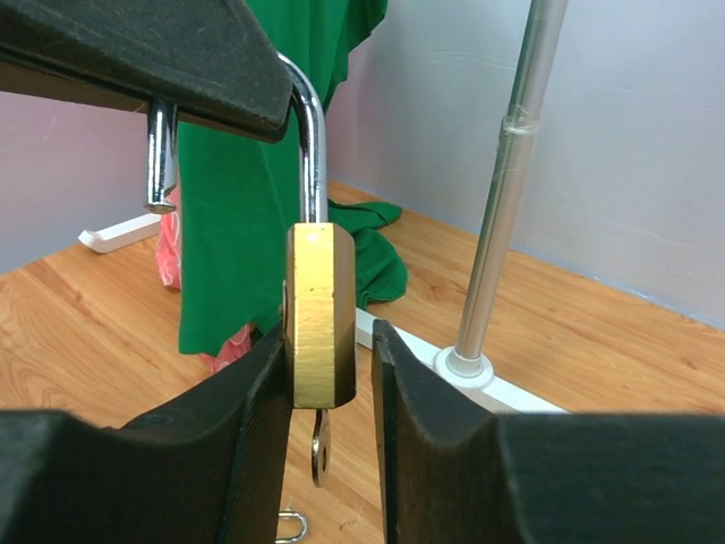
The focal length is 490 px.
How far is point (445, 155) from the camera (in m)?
0.70
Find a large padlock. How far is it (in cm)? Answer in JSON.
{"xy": [321, 248], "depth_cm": 11.2}
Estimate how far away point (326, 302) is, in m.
0.11
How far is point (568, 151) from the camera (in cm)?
59.5
